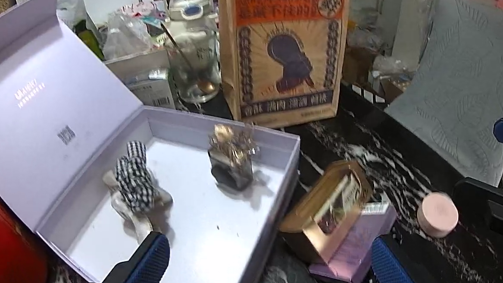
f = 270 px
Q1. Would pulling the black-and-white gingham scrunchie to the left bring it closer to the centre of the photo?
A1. no

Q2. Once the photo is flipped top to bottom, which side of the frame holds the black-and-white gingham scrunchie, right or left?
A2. left

